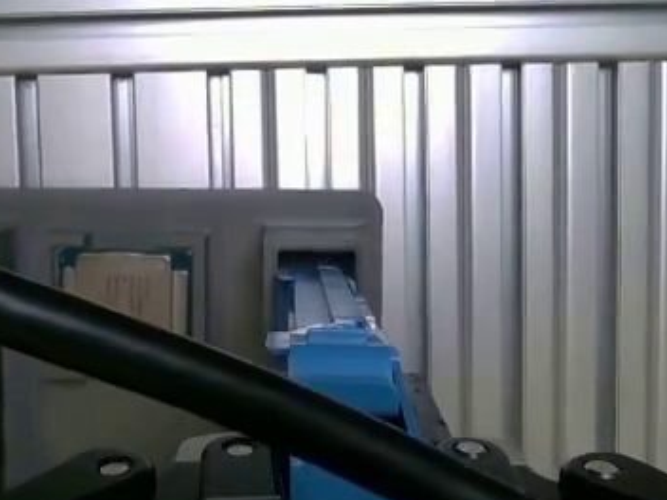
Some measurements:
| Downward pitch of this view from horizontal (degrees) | 82 |
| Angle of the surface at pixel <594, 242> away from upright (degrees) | 90 |
